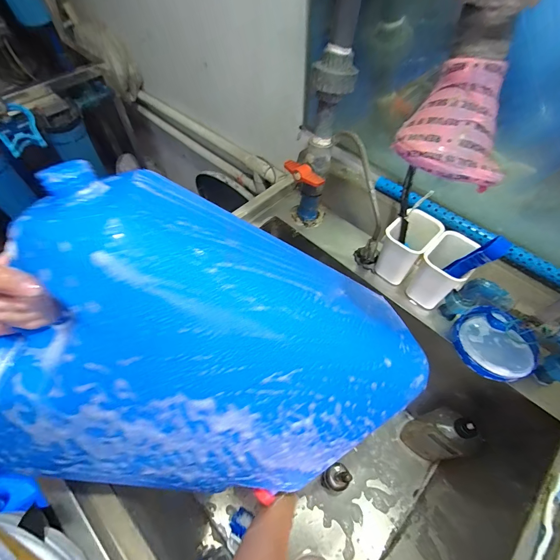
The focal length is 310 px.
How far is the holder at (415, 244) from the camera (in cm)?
55.4
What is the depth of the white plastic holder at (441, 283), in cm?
52.7
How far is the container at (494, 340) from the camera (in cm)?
50.2
